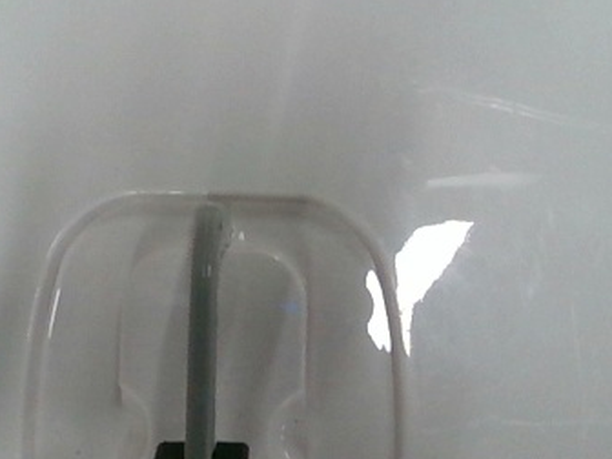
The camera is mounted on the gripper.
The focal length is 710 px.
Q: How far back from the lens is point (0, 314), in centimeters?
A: 19.7 centimeters
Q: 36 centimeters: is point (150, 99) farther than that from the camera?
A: nope
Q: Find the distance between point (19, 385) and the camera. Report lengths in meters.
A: 0.198 meters
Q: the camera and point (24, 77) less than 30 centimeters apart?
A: yep
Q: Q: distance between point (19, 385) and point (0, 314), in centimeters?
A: 2.1 centimeters
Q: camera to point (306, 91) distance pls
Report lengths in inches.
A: 8.2 inches
